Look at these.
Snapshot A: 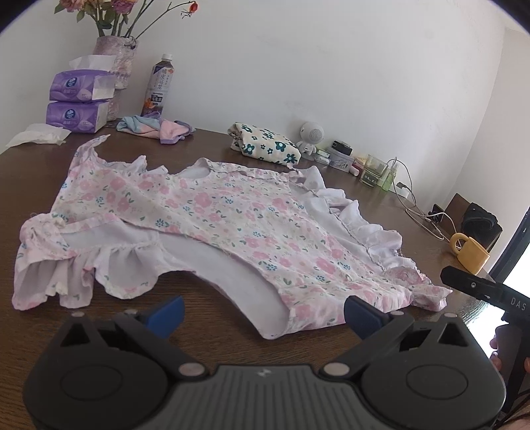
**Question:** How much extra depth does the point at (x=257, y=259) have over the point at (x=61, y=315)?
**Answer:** about 12.8 centimeters

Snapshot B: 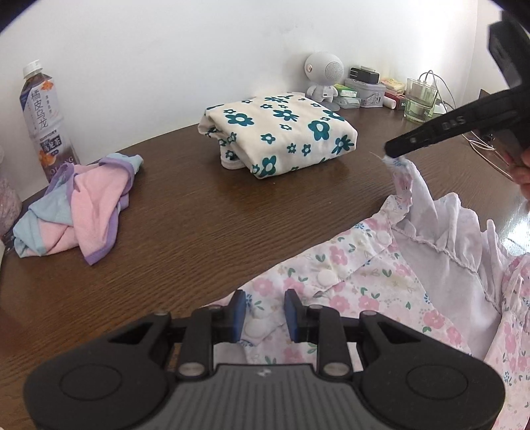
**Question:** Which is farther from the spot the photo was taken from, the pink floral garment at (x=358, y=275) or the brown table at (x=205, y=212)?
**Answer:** the brown table

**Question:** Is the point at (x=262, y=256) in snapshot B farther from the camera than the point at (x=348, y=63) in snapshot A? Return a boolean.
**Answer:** false

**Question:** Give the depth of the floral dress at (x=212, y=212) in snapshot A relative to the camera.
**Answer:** about 29.9 centimeters

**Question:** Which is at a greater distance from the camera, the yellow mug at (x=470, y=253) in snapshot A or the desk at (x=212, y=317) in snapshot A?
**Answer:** the yellow mug

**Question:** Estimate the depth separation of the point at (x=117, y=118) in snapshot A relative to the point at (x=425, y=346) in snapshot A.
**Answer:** about 49.4 centimeters

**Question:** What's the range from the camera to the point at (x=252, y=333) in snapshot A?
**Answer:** about 17.9 centimeters

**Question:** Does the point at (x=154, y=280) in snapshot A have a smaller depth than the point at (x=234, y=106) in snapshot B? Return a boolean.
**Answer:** true

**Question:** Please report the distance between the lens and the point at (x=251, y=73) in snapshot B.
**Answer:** about 40.6 centimeters

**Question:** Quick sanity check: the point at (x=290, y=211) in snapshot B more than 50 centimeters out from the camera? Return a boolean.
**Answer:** false

